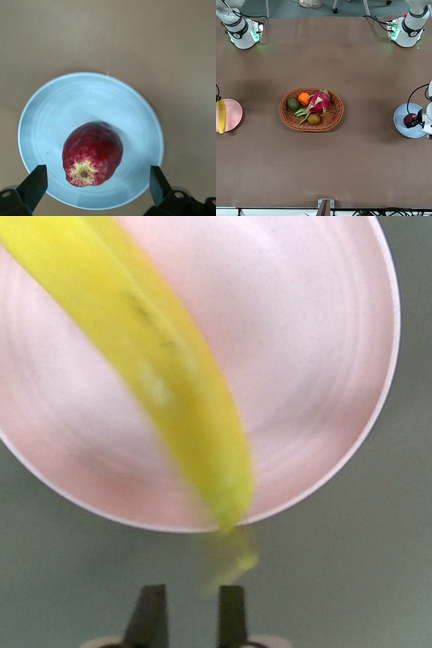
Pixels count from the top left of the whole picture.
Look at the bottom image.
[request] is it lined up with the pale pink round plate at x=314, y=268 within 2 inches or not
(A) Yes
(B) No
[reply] B
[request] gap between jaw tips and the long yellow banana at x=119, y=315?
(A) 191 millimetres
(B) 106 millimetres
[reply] B
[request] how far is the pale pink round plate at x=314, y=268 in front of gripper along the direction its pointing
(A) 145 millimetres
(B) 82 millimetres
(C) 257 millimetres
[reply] B
